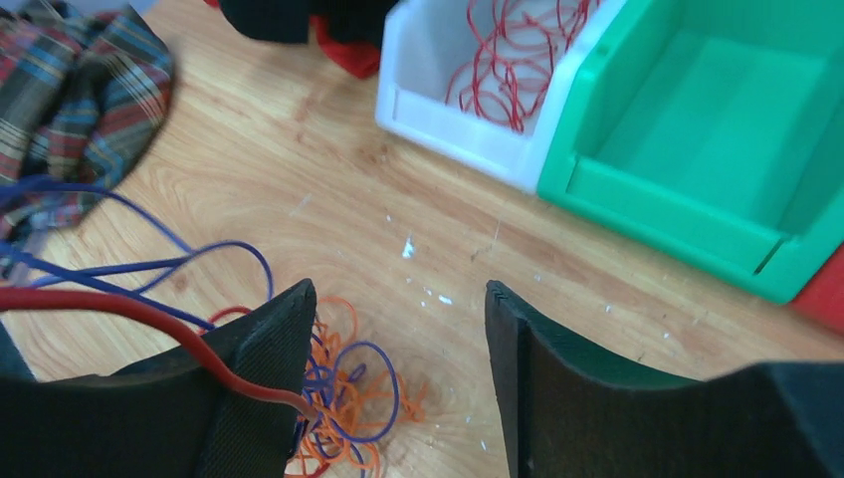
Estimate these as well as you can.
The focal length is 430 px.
(1) How far does the hand have to reach forward to get level with the green plastic bin at 696,159? Measure in cm. Number only.
Solution: 11.2
(2) how far left-right is the green plastic bin at 696,159 relative to the hand
Measure in cm. Number only. Count right as positive.
Solution: 16.7
(3) The plaid cloth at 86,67 right of the gripper? Reply YES or NO.
Solution: NO
(4) Does the TCP fall short of the plaid cloth after 50 cm along its heading? Reply YES or NO.
Solution: NO
(5) If the hand keeps moving straight where it points, how far until the fingertips are level with the white bin at 429,39? Measure in cm. Number only.
Solution: 19.5
(6) How far sideways must you move the gripper to be aligned with the white bin at 429,39? Measure in cm. Number only. Positive means right.
Solution: 1.3
